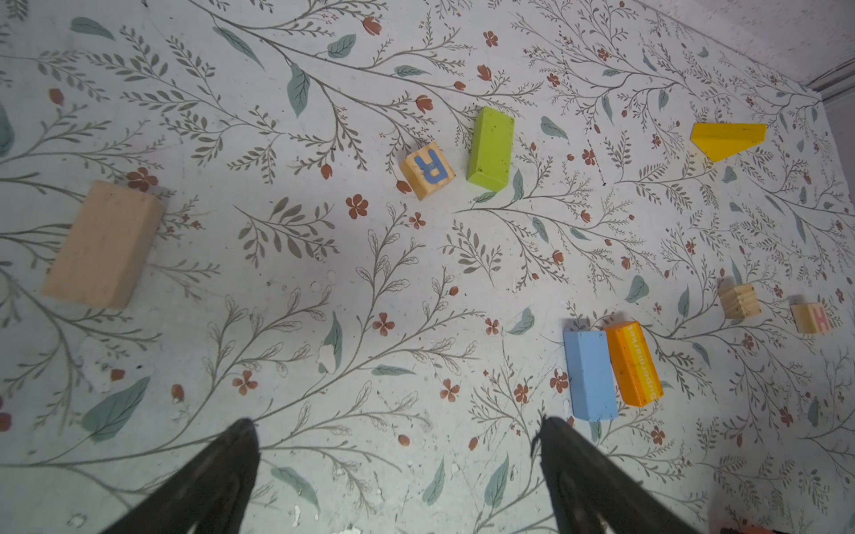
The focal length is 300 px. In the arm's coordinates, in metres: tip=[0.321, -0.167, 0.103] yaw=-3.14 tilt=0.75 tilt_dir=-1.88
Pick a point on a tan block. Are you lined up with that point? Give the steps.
Tan block: at (103, 245)
Spot straight below the gripper: (353, 390)
Gap right in the image: about -0.133 m
Gap up in the image: about 0.073 m
Image right, in the arm's axes = (cos(yaw), sin(yaw)) = (cos(-3.14), sin(-3.14)) = (-1.000, -0.002)
Image up, in the arm's axes = (-sin(yaw), cos(yaw)) = (0.002, -1.000)
Move = gap right * image right + gap up * image up = -0.133 * (-1.000, -0.002) + 0.073 * (0.002, -1.000) = (0.133, -0.073) m
New position = tip + move = (0.321, -0.167) + (0.133, -0.073) = (0.454, -0.240) m
Distance to move = sqrt(0.133^2 + (-0.073)^2) = 0.152 m
Lined up (within 0.02 m)? 0.152 >= 0.02, so no
